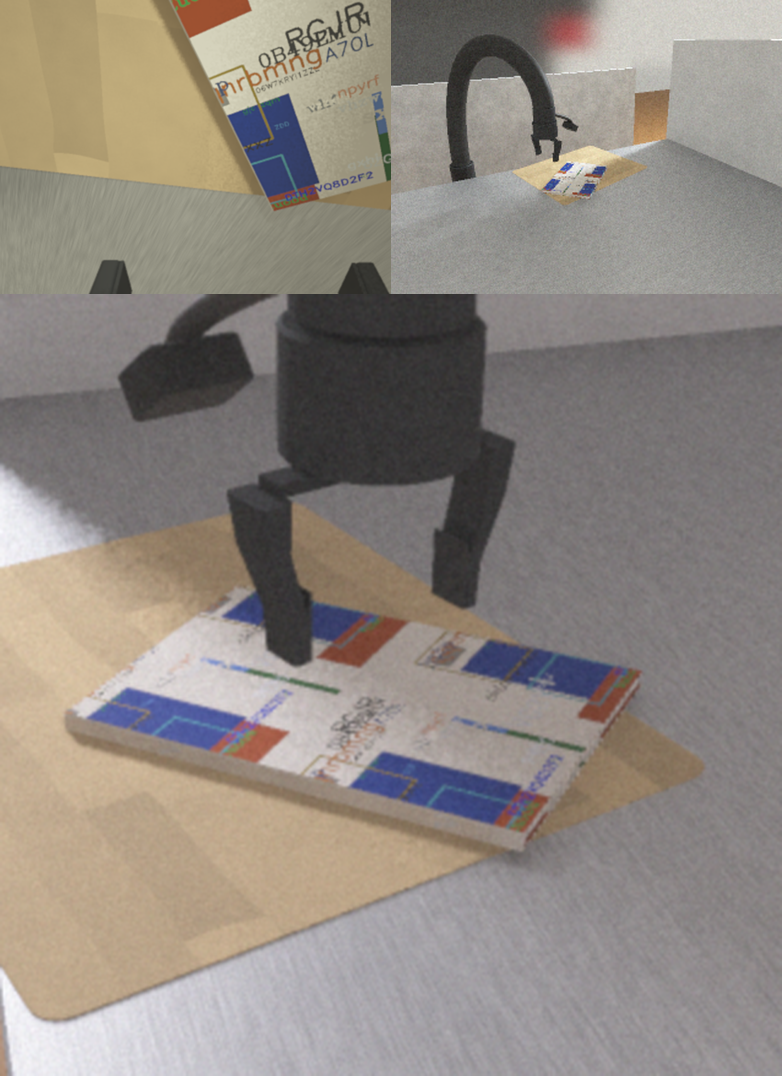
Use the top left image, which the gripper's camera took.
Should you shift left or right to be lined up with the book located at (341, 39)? Looks like right.
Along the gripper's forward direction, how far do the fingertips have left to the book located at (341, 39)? 8.7cm along the approach axis.
